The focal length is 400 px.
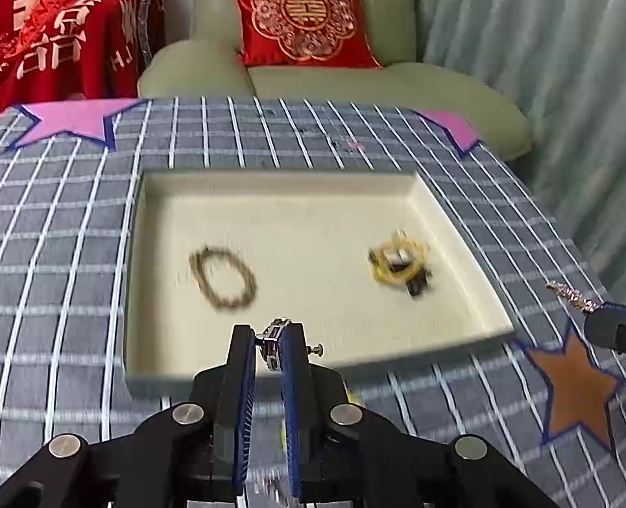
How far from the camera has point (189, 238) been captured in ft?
1.090

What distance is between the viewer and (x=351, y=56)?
1.050 metres

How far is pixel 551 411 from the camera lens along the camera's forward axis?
0.277 metres

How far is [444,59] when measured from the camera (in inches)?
49.79

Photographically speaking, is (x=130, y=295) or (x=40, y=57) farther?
(x=40, y=57)

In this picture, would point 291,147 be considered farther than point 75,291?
Yes

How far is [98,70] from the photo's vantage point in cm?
75.2

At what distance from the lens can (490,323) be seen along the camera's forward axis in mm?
321

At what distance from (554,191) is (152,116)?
0.945 meters

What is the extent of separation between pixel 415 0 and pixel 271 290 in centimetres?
147.0

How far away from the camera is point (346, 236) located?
37.5 cm

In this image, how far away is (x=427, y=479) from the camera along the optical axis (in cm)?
6.7

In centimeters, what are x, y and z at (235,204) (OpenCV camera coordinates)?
(-7.4, -4.7, 37.7)

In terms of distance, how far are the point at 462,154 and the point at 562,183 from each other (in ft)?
1.692

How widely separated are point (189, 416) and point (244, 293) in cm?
22.1

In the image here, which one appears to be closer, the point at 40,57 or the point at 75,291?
the point at 75,291

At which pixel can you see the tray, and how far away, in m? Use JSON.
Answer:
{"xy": [309, 254], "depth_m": 0.346}

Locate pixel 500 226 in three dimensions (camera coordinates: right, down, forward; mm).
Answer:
(230, -31, 452)
